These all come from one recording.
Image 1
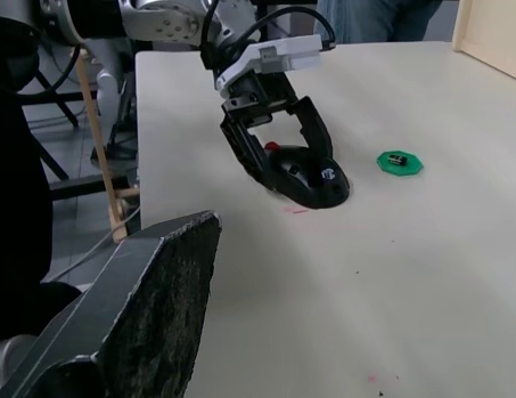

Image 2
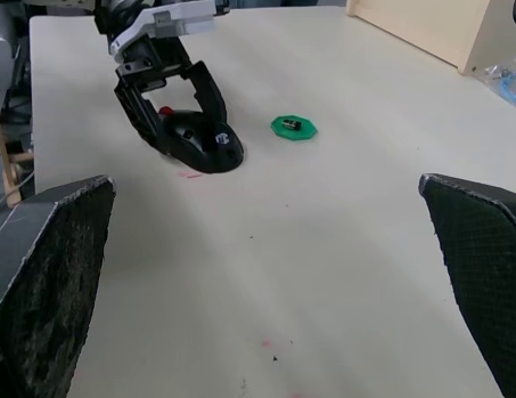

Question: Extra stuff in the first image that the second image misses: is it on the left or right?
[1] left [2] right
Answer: 1

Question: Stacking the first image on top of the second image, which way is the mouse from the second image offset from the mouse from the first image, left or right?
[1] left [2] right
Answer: 1

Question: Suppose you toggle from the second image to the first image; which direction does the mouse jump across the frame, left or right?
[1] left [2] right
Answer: 2

